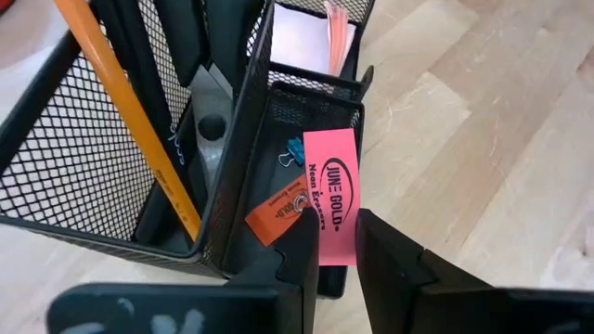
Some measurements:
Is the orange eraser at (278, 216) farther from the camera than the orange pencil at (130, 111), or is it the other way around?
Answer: The farther one is the orange eraser.
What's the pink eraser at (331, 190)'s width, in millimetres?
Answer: I'd put it at 19 mm.
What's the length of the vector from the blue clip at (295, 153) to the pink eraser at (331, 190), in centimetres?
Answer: Around 8.1 cm.
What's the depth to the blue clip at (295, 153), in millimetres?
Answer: Roughly 190 mm from the viewpoint.
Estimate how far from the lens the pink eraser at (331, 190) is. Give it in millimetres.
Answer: Approximately 112 mm.
